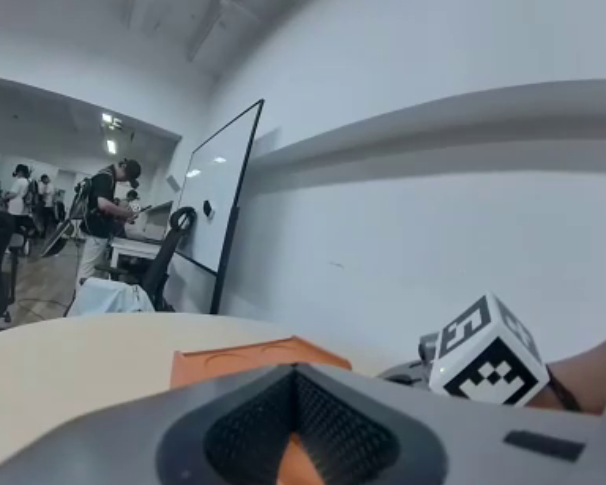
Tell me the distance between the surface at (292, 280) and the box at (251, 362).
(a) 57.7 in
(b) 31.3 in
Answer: b
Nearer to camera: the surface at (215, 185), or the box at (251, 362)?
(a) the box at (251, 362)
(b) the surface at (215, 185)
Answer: a
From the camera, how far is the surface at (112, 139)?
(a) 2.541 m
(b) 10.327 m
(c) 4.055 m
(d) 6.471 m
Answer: c
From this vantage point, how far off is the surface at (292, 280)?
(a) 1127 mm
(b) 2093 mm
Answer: a
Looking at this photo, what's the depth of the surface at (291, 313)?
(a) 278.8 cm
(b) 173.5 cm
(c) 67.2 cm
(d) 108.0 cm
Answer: d
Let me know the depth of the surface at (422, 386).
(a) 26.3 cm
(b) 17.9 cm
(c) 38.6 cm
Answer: b
